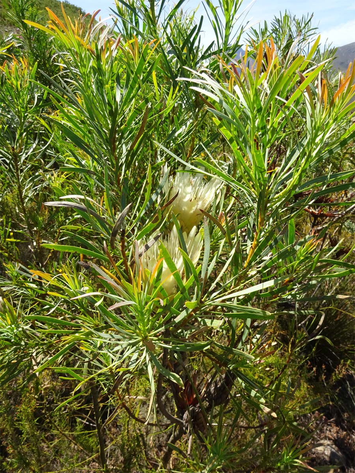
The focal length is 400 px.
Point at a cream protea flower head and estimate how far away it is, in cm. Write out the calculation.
Position in the image: (174, 255)
Edge pixels: (151, 272), (196, 228)
Span in pixels = √((196 − 151)² + (272 − 228)²) = 63 px
Physical span ≈ 8.0 cm
Distance = focal length × physical span / span in pixels = 400 × 8.0 / 63 = 50.8 cm
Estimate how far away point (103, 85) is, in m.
0.50
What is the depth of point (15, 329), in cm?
64.6
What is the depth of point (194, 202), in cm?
55.9
